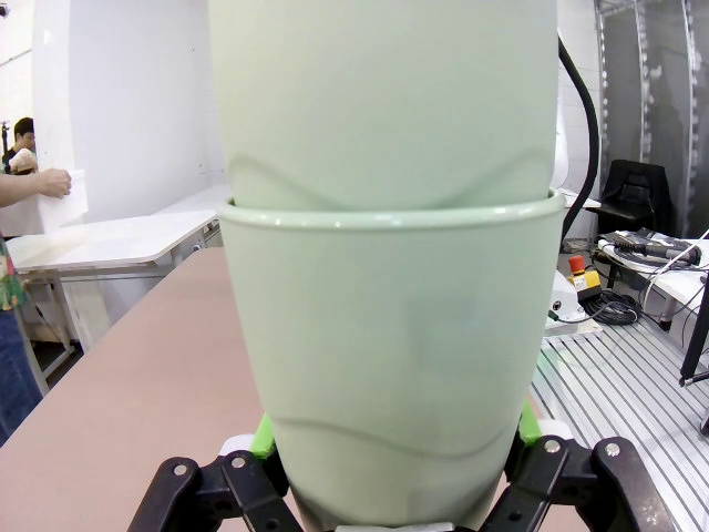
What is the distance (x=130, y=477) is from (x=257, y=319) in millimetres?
346

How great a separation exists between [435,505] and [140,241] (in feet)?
4.21

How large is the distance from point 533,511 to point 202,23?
3.85m

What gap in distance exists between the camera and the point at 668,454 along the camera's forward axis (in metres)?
0.42

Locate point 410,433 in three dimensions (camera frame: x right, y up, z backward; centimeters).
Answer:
(1.1, -3.3, -7.7)

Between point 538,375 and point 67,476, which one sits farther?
point 538,375

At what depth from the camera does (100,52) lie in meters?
1.61

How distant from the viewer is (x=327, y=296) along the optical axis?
0.07m

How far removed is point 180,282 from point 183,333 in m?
0.24

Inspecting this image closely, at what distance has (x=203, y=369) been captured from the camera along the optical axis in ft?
1.57

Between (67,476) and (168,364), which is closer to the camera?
(67,476)

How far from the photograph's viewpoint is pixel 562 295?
2.586 ft

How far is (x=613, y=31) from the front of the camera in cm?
259.8

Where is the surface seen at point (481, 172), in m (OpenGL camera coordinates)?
(0.020, 0.016, -0.062)

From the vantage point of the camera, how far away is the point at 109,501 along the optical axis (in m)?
0.27

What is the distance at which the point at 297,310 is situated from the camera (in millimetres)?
71
